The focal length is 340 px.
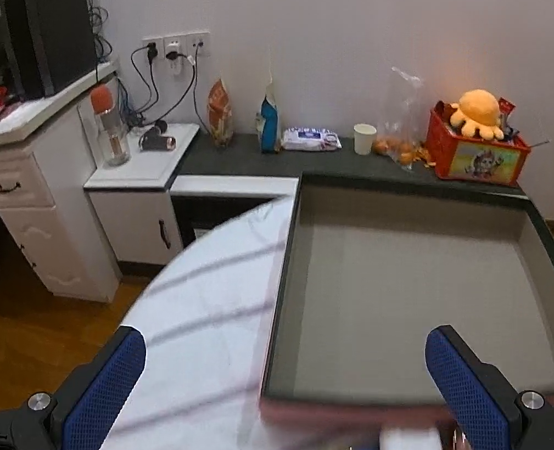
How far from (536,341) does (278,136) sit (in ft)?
3.199

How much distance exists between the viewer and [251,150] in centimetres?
112.4

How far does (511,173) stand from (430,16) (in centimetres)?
59.2

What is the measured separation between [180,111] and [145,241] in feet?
1.629

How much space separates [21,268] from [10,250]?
0.199 meters

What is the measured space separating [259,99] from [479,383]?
117.7 centimetres

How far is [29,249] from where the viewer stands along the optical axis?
962mm

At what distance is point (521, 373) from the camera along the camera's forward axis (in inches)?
8.80

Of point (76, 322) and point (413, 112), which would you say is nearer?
point (413, 112)

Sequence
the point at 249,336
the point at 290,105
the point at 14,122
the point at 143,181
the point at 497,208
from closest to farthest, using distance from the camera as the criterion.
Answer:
1. the point at 249,336
2. the point at 497,208
3. the point at 14,122
4. the point at 143,181
5. the point at 290,105

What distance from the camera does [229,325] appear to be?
11.17 inches

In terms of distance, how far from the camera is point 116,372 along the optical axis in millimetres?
86

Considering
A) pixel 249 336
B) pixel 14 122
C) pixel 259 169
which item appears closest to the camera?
pixel 249 336

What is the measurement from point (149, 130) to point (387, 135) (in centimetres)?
82.1

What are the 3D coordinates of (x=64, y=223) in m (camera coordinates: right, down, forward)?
(-0.640, -0.009, 0.877)

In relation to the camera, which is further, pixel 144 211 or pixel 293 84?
pixel 293 84

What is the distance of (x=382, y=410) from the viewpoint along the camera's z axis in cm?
18.6

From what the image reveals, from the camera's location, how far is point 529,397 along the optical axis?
6.1 centimetres

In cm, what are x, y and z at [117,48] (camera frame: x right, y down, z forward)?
(-59.3, -65.7, 103.0)

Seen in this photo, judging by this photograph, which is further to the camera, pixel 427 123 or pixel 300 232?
pixel 427 123

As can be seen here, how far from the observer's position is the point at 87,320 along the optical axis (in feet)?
3.588

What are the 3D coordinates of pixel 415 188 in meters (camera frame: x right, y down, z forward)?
(0.151, -0.040, 0.346)

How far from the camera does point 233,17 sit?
95.3cm
